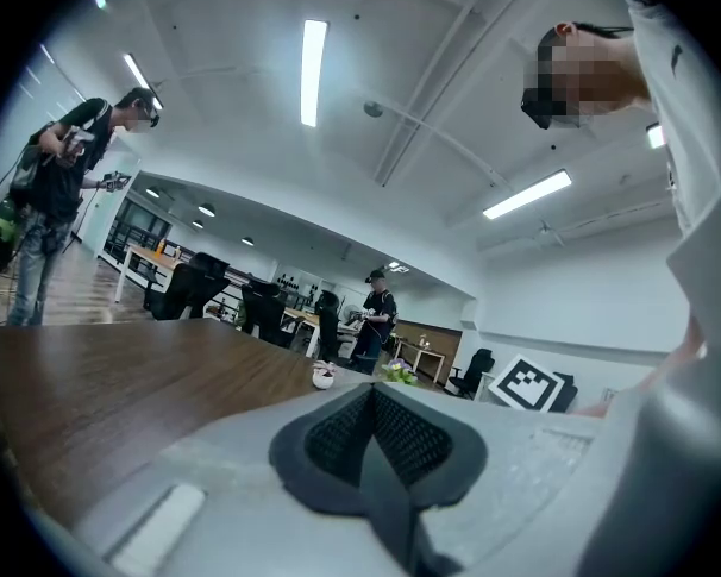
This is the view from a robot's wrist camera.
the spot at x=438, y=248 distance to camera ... 10 feet
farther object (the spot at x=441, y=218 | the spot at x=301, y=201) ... the spot at x=441, y=218
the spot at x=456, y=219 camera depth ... 10 feet
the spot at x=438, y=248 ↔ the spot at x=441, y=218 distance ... 2 feet
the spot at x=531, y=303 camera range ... 7 feet
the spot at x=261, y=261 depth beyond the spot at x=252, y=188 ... 6 feet
